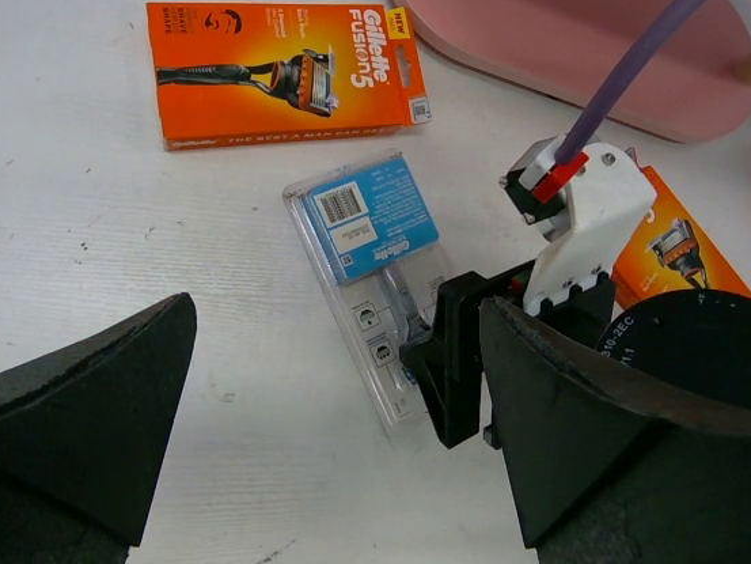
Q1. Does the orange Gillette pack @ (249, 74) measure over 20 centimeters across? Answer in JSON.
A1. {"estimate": false}

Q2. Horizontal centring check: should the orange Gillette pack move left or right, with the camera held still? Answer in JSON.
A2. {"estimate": "right"}

